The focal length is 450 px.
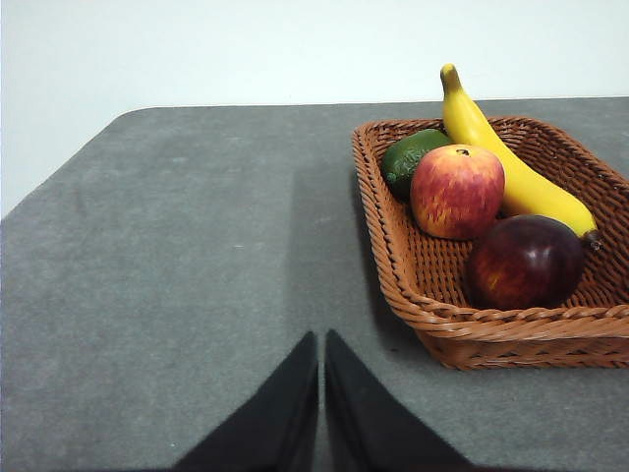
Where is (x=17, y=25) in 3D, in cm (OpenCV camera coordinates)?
(-42.5, -29.5, 61.9)

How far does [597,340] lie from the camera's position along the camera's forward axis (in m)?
0.235

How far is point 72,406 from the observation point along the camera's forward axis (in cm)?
24.0

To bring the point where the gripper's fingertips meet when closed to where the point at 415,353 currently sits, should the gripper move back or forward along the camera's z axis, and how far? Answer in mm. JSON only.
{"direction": "forward", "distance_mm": 146}

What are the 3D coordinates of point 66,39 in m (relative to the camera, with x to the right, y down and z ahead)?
(-0.362, -0.279, 0.635)

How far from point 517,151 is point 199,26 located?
46.5cm

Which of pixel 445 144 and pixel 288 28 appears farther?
pixel 288 28

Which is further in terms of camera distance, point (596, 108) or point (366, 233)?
point (596, 108)

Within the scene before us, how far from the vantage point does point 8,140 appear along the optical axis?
705 mm

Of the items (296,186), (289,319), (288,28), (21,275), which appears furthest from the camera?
(288,28)

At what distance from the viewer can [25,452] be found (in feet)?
0.713

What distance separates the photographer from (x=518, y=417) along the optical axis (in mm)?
233

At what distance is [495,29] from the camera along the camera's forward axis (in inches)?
25.73

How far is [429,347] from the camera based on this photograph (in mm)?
255

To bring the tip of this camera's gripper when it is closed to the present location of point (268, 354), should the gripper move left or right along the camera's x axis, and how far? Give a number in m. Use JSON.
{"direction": "left", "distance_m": 0.033}

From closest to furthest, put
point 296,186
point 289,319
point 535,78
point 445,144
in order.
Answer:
point 289,319, point 445,144, point 296,186, point 535,78

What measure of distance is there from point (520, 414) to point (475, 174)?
0.160 m

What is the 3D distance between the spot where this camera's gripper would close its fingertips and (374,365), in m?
0.149

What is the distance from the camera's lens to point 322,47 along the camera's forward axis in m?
0.656

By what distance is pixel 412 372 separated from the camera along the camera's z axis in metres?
0.258

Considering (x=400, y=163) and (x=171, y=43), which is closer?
(x=400, y=163)

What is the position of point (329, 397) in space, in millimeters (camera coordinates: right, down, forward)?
(2, 40, 111)

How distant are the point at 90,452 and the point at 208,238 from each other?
0.191 m

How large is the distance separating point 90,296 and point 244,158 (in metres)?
0.257

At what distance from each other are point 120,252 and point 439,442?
0.340 meters

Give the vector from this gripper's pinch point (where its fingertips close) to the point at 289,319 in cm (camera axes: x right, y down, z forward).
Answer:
(-2.3, 2.5, 17.2)
